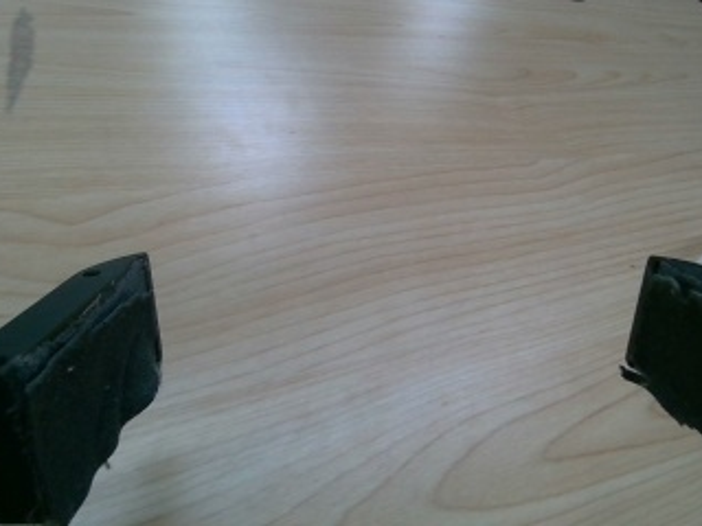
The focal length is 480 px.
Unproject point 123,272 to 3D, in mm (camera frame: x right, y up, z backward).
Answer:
(-37, -2, -76)

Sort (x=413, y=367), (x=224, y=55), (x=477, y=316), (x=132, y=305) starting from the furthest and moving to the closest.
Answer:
(x=224, y=55) > (x=477, y=316) > (x=413, y=367) > (x=132, y=305)

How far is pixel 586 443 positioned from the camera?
0.479 feet

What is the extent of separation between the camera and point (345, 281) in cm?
16.6

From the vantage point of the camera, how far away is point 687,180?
11.01 inches

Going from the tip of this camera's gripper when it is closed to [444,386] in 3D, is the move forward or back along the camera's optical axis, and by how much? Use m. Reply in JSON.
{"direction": "forward", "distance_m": 0.035}

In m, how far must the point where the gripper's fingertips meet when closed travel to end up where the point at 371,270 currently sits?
0.060

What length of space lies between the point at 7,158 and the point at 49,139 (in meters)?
0.017

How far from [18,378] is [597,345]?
6.99 inches

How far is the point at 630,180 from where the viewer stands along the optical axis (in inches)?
10.36

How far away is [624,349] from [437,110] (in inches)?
6.11

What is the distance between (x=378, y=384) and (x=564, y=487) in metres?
0.060

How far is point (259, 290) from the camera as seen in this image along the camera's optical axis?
15.5 cm

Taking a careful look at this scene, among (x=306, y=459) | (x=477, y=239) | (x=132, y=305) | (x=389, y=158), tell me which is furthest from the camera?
(x=389, y=158)

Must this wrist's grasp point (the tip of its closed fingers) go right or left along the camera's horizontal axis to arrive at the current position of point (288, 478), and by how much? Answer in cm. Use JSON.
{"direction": "left", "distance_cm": 2.4}

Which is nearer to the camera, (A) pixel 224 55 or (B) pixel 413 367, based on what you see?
(B) pixel 413 367

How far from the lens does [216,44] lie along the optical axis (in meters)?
0.256

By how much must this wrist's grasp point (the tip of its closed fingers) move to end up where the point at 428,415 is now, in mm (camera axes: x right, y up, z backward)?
(14, -38, -27)

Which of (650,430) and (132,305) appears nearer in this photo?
(132,305)

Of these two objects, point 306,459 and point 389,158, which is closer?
point 306,459

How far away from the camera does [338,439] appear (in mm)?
128

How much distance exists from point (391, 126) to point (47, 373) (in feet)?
0.695

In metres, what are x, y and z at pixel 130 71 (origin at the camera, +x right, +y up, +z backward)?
(-0.104, 0.090, -0.220)

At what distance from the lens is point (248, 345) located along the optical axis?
5.55 inches

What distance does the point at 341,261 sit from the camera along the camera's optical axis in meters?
0.172

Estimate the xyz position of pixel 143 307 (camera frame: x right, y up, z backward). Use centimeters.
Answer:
(-3.5, -0.8, -8.0)

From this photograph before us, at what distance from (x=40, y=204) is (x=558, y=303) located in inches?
7.47
